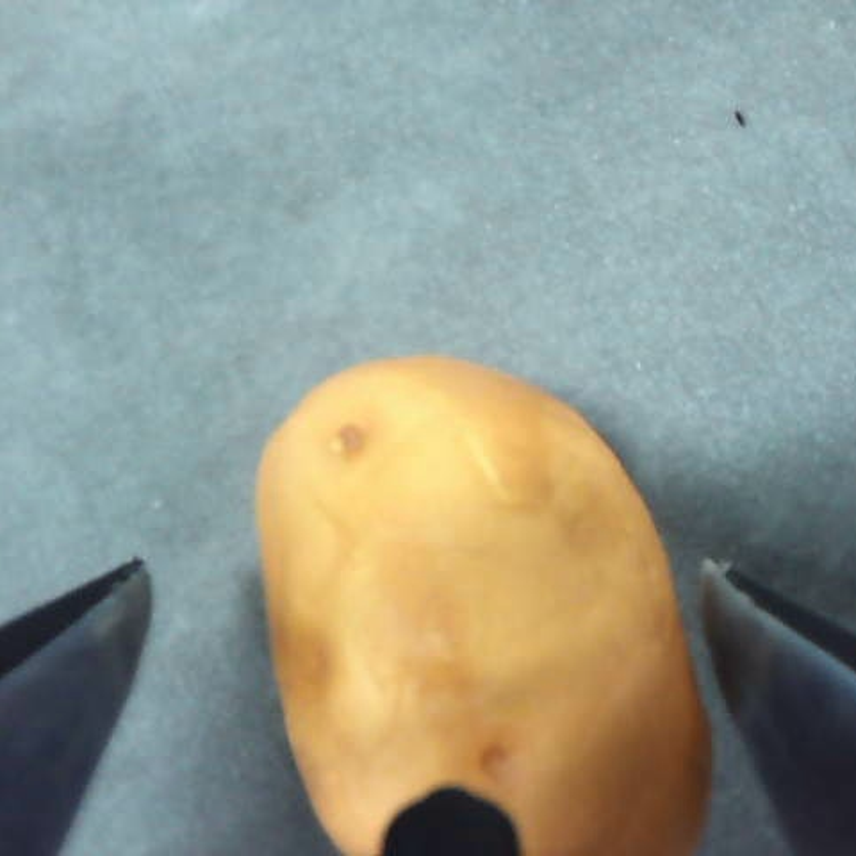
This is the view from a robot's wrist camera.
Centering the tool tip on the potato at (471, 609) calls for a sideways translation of 4 mm to the right.
